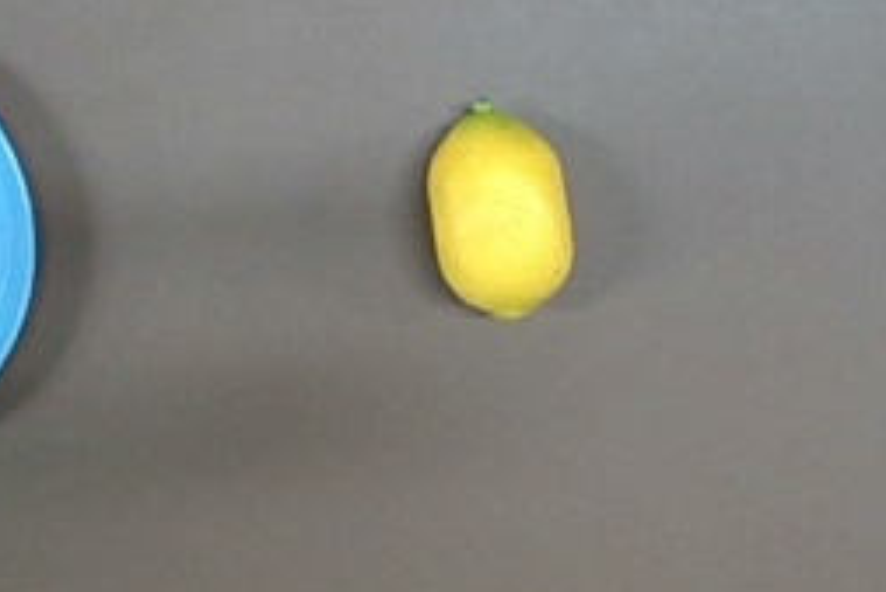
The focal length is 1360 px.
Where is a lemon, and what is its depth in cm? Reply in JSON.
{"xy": [492, 176], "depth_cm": 55.7}
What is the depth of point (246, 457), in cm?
62.6
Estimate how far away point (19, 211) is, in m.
0.59
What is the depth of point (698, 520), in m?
0.63
